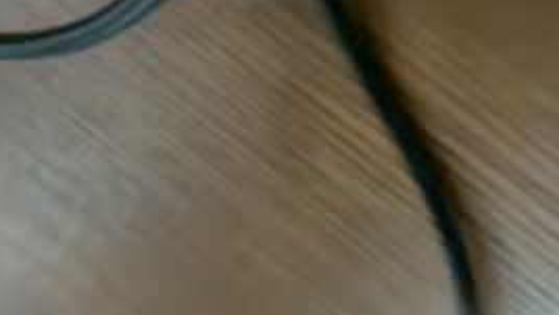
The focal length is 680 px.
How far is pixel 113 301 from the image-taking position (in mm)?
166

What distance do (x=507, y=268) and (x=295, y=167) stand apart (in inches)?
1.53

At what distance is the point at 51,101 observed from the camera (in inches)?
5.50

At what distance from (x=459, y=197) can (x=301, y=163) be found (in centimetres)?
2.8

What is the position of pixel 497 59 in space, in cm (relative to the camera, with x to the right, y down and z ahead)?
(2.9, -1.3, 8.7)

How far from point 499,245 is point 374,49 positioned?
3.6 cm

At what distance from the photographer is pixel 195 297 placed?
0.488 ft

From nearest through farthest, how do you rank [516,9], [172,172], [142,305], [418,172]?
1. [516,9]
2. [418,172]
3. [172,172]
4. [142,305]

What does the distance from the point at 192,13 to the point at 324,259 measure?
1.87 inches

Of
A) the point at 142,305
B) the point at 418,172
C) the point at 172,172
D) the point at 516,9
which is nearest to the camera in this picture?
the point at 516,9

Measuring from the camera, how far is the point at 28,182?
15.8cm

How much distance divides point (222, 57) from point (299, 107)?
1.5 centimetres

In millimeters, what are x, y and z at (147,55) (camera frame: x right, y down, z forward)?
(-21, -17, 120)

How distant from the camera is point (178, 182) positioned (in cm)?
13.3

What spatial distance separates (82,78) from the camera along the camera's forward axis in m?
0.132

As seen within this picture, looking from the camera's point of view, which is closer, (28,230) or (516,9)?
(516,9)

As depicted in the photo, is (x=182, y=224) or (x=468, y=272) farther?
(x=182, y=224)

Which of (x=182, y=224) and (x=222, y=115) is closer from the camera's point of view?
(x=222, y=115)

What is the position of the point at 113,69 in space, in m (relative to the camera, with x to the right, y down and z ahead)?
(-0.028, -0.015, 0.126)

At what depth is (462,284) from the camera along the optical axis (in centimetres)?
10.9

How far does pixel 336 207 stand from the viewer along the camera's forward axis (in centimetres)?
11.5

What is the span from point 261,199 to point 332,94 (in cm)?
2.8

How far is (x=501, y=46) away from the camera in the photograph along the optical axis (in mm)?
86
